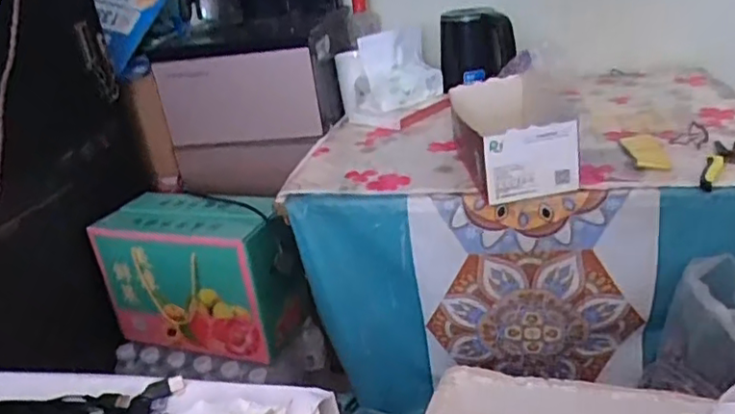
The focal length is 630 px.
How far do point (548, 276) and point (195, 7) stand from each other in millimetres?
801

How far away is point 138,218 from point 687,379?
869 millimetres

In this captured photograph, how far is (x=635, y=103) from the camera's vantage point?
1.110m

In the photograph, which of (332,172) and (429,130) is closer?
(332,172)

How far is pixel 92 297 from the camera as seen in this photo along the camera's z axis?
1.111 m

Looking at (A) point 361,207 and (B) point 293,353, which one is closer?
(A) point 361,207

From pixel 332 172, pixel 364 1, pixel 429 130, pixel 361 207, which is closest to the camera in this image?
pixel 361 207

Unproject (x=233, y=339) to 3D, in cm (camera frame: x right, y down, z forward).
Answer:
(-22.4, 22.0, 104.9)

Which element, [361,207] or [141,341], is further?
[141,341]

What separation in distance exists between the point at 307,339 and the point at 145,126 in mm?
534

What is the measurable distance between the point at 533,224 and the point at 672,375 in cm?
28.0

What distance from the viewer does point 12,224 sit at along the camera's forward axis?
1.003m

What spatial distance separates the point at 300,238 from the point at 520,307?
331mm

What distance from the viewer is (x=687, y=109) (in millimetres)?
1074

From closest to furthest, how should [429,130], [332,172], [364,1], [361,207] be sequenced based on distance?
[361,207], [332,172], [429,130], [364,1]

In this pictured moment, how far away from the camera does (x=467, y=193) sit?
868 mm

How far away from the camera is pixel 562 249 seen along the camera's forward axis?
2.767 ft

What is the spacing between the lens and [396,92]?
1.138m

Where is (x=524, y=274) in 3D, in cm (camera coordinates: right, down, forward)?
(21.7, 9.4, 87.0)

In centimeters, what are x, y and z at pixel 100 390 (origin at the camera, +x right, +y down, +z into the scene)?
(-24.3, 16.7, 57.4)

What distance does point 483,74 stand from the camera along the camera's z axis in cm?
120.6

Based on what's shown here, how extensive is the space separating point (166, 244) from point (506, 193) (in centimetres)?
54.0

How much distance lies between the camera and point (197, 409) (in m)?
0.526
